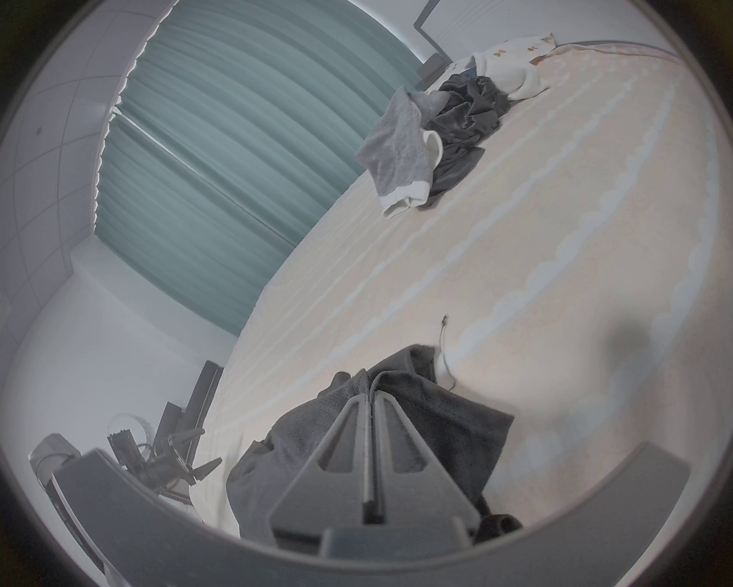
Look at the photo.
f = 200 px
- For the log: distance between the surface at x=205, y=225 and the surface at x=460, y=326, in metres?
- about 2.06 m
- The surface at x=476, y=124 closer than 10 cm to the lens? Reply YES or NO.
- NO
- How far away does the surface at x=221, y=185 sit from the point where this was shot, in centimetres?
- about 124 cm
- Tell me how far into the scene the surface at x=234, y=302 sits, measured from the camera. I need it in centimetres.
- about 197 cm
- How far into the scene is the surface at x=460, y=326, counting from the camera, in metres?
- about 0.13 m
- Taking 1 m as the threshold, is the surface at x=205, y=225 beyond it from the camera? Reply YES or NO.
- YES
